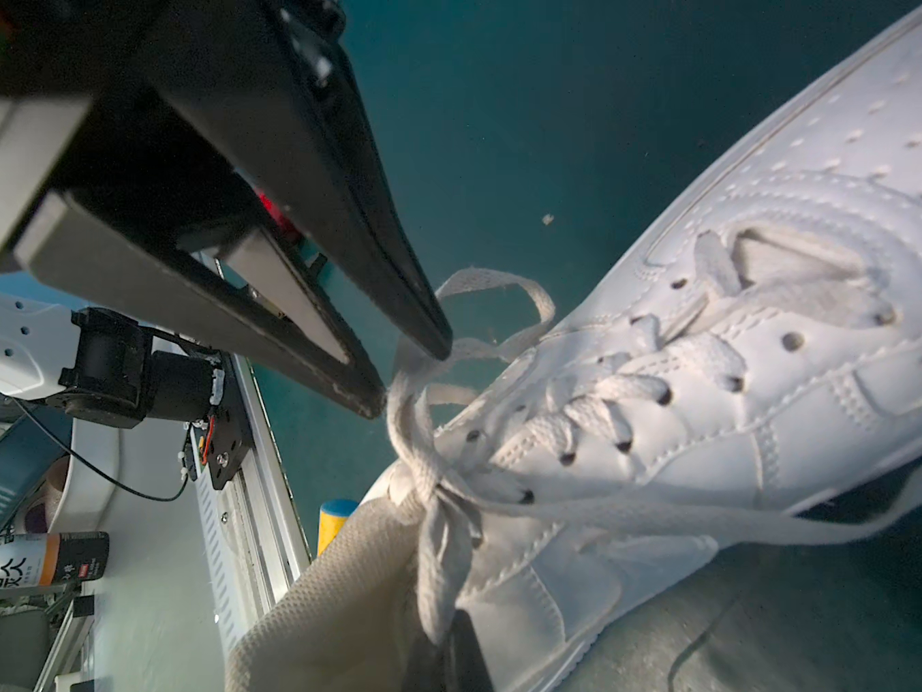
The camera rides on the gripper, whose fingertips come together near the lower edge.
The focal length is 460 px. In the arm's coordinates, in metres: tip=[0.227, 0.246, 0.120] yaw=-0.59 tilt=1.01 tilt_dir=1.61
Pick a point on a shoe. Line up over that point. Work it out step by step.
Shoe: at (850, 291)
Going straight down, the gripper lands at: (494, 619)
Error right in the picture: about 0.076 m
Error up in the picture: about 0.061 m
Picture right, in the arm's axes = (cos(yaw), sin(yaw)) = (cos(-0.59), sin(-0.59)) = (0.831, -0.556)
Picture up, in the arm's axes = (-sin(yaw), cos(yaw)) = (0.556, 0.831)
Move = error right * picture right + error up * picture up = 0.076 * (0.831, -0.556) + 0.061 * (0.556, 0.831) = (0.097, 0.008) m
New position = tip + move = (0.227, 0.246) + (0.097, 0.008) = (0.324, 0.254) m
Length of the move = sqrt(0.097^2 + 0.008^2) = 0.097 m
Lined up already (within 0.02 m)? 0.097 >= 0.02, so no
